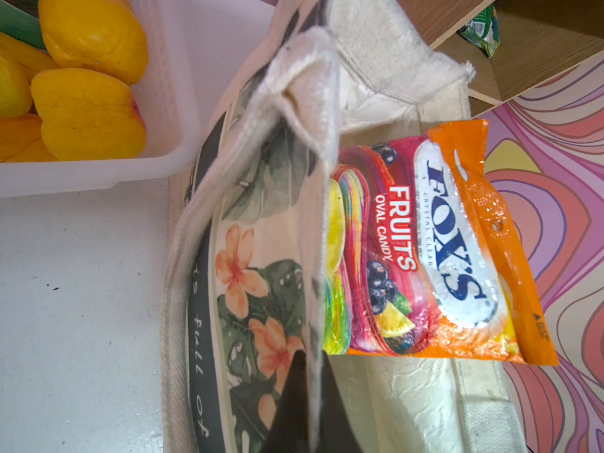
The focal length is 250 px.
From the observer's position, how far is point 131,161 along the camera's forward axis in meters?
0.173

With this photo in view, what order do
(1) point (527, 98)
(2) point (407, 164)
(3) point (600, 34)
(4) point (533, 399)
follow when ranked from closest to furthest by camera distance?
1. (2) point (407, 164)
2. (3) point (600, 34)
3. (1) point (527, 98)
4. (4) point (533, 399)

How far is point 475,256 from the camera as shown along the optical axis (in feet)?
0.440

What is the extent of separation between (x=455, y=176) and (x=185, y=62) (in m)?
0.219

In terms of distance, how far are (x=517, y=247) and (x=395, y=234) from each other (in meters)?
0.070

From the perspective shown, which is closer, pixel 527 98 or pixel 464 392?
pixel 464 392

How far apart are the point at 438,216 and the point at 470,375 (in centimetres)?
10.5

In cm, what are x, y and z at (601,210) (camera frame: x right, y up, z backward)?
(54.7, 2.8, -44.6)

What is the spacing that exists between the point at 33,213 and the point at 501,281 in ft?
1.135

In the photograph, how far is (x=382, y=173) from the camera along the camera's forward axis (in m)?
0.143

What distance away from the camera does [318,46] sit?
7.0cm

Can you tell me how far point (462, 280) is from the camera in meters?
0.129

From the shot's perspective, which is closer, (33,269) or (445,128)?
(445,128)

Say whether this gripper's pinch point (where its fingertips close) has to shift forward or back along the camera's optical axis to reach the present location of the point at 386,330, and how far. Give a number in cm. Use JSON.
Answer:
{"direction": "forward", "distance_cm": 3.2}

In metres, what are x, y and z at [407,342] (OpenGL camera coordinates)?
(0.053, -0.055, -0.127)

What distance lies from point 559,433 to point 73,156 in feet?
3.070

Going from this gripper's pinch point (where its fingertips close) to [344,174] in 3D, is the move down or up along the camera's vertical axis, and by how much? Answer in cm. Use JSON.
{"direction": "up", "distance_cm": 7.7}

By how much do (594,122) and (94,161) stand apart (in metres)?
0.728

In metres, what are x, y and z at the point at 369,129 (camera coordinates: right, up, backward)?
(0.046, 0.062, -0.171)

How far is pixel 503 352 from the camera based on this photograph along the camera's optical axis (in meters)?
0.123

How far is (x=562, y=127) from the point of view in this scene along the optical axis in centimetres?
47.3

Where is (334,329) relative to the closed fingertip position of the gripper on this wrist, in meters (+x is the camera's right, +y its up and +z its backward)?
(0.016, -0.001, -0.037)

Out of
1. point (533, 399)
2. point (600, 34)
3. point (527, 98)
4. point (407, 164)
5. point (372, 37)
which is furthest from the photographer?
point (533, 399)

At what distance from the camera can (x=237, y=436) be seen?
4.63 inches

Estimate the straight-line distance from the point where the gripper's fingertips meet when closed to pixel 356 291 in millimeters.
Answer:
48

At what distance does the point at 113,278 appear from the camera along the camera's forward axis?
241 mm

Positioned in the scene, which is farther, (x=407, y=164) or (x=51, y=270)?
(x=51, y=270)
